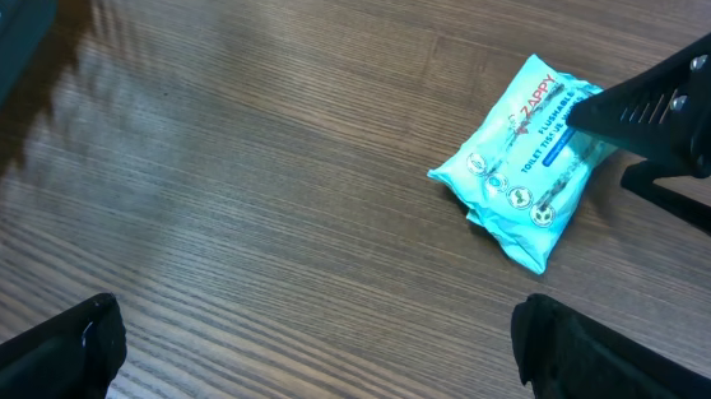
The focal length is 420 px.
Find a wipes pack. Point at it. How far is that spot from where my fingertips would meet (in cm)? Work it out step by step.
Where the fingertips would meet: at (320, 317), depth ≈ 9.5 cm
Wipes pack: at (517, 171), depth ≈ 24.1 cm
Ahead = object depth − fingertip depth = 24.1 − 9.5 = 14.6 cm
Right of the fingertips ≈ 11.4 cm
Down from the fingertips ≈ -3.3 cm
Straight-line distance = √(ahead² + right² + down²) = √(14.6² + 11.4² + (-3.3)²) = 18.8 cm
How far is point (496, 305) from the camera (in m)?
0.245
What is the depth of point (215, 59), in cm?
29.5
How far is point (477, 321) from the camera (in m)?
0.243
